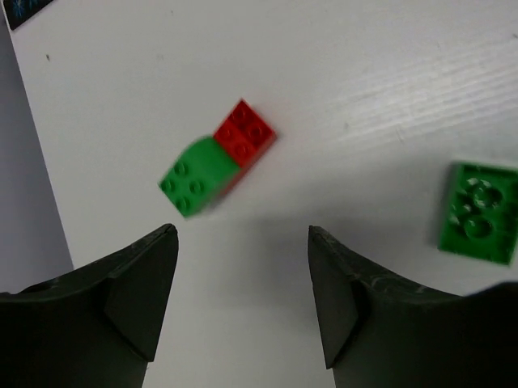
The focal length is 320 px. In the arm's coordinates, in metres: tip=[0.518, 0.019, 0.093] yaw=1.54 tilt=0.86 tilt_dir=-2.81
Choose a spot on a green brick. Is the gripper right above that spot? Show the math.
Green brick: pixel (481, 224)
Where the gripper would land: (289, 210)
Gap right in the picture ≈ 0.107 m
Gap up in the picture ≈ 0.002 m
Picture right, in the arm's axes = (cos(yaw), sin(yaw)) = (cos(1.54), sin(1.54)) = (0.031, 1.000)
Picture up, in the arm's axes = (-sin(yaw), cos(yaw)) = (-1.000, 0.031)
Move = gap right × picture right + gap up × picture up = 0.107 × (0.031, 1.000) + 0.002 × (-1.000, 0.031) = (0.001, 0.107) m
New position = tip + move = (0.518, 0.019) + (0.001, 0.107) = (0.519, 0.126) m
Length of the move = √(0.001² + 0.107²) = 0.107 m
Lined up (within 0.02 m)? 0.107 ≥ 0.02, so no
